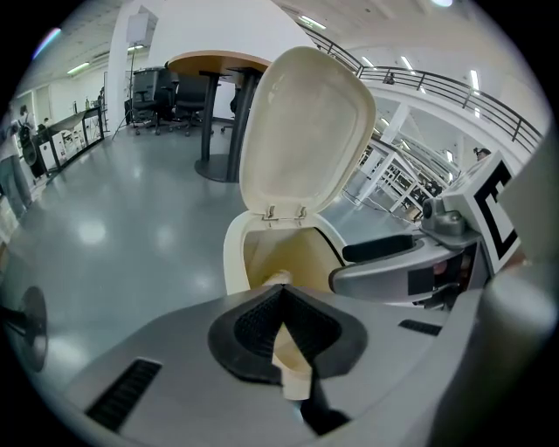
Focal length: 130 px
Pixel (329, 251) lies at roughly 25.8 centimetres from the camera.
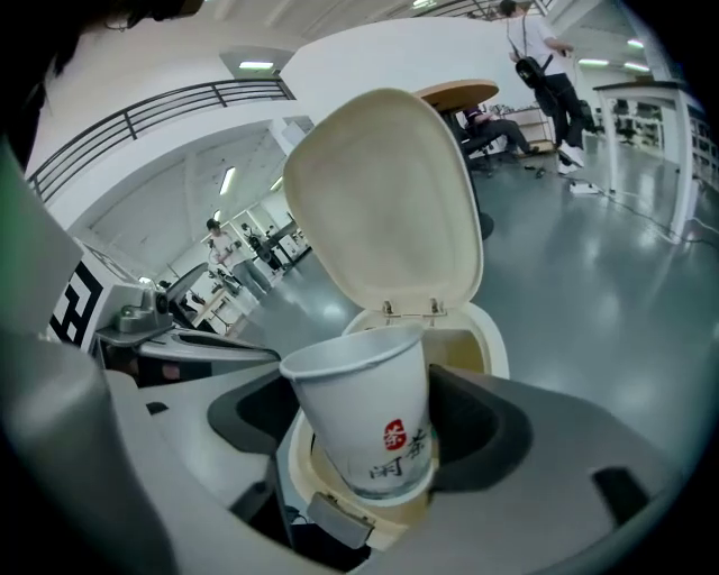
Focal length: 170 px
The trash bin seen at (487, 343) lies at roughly 14.1 centimetres from the camera.
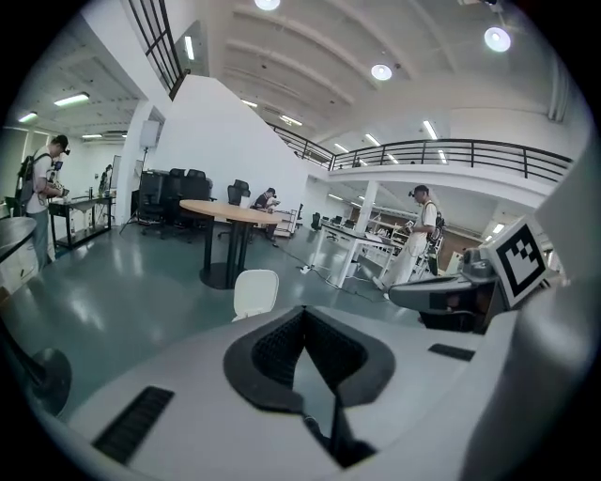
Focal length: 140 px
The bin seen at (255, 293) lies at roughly 53.0 centimetres from the camera.
